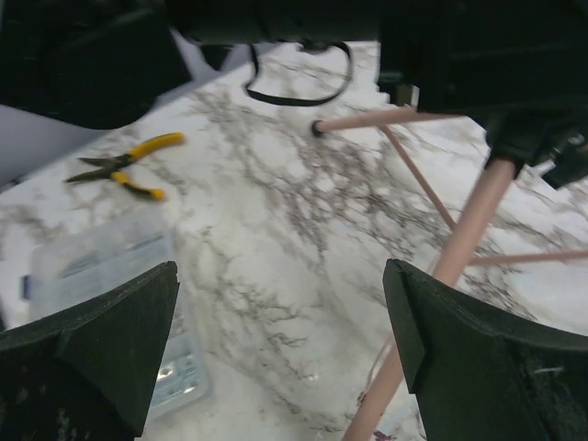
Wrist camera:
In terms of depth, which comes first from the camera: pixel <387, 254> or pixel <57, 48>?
pixel <57, 48>
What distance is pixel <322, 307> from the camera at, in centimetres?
34.6 centimeters
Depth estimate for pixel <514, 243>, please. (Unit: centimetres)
36.9 centimeters
